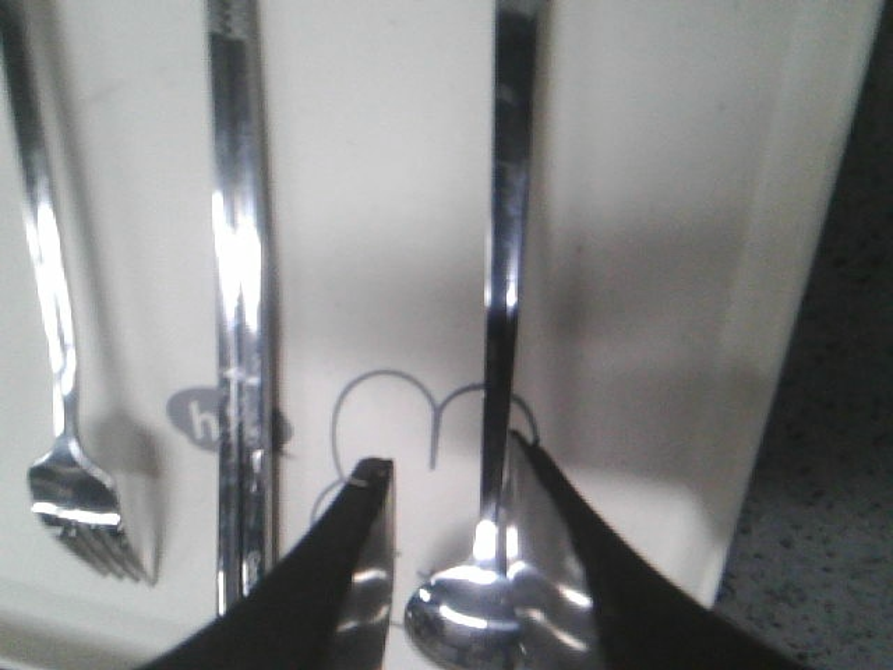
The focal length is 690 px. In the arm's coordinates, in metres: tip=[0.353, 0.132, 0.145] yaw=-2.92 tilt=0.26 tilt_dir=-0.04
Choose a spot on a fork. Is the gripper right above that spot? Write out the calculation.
Fork: at (76, 503)
Where the gripper would land: (496, 420)
Gap right in the picture ≈ -0.097 m
Gap up in the picture ≈ -0.021 m
Picture right, in the arm's axes = (cos(yaw), sin(yaw)) = (cos(-2.92), sin(-2.92)) = (-0.976, -0.220)
Picture up, in the arm's axes = (-sin(yaw), cos(yaw)) = (0.220, -0.976)
Move = gap right × picture right + gap up × picture up = -0.097 × (-0.976, -0.220) + (-0.021) × (0.220, -0.976) = (0.090, 0.042) m
Goal = tip + move = (0.353, 0.132) + (0.090, 0.042) = (0.443, 0.174) m
Distance to move = √(0.090² + 0.042²) = 0.099 m
Lined up (within 0.02 m)? 0.099 ≥ 0.02, so no
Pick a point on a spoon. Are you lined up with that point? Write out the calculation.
Spoon: at (463, 624)
Where the gripper would land: (496, 420)
Gap right in the picture ≈ -0.008 m
Gap up in the picture ≈ -0.053 m
Picture right, in the arm's axes = (cos(yaw), sin(yaw)) = (cos(-2.92), sin(-2.92)) = (-0.976, -0.220)
Picture up, in the arm's axes = (-sin(yaw), cos(yaw)) = (0.220, -0.976)
Move = gap right × picture right + gap up × picture up = -0.008 × (-0.976, -0.220) + (-0.053) × (0.220, -0.976) = (-0.004, 0.053) m
Goal = tip + move = (0.353, 0.132) + (-0.004, 0.053) = (0.349, 0.185) m
Distance to move = √((-0.004)² + 0.053²) = 0.053 m
Lined up (within 0.02 m)? 0.053 ≥ 0.02, so no
